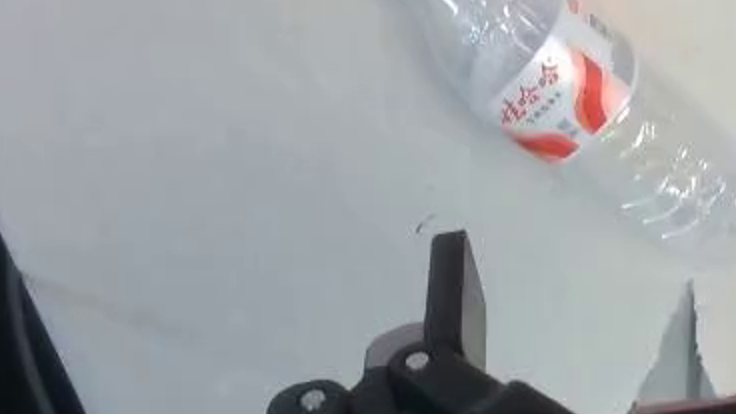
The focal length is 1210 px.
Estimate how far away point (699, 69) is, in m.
0.59
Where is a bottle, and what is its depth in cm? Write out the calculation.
Pixel: (537, 65)
Opposite edges: (516, 141), (613, 29)
Size in pixels = √((613 - 516)² + (141 - 29)²) = 148 px
Real size ≈ 6.5 cm
Depth = focal length · real size / size in pixels = 1210 · 6.5 / 148 = 53.1 cm
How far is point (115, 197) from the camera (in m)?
0.65
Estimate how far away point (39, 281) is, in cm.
69.1
